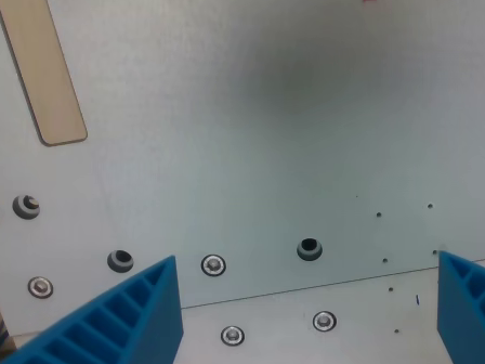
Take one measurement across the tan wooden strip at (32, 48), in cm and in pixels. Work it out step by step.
Physical size ≈ 2.9 cm
Endpoints: (14, 54), (57, 40)
Size in the image = √((57 - 14)² + (54 - 40)²) = 45 px
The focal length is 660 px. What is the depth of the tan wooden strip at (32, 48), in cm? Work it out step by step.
Depth = focal length × physical size / size in the image = 660 × 2.9 / 45 = 42.5 cm
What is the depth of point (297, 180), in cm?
45.6
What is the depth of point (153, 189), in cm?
45.7
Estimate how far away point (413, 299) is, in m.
0.500
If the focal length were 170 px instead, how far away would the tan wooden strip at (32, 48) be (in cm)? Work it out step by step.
Depth = focal length × physical size / size in the image = 170 × 2.9 / 45 = 11.0 cm
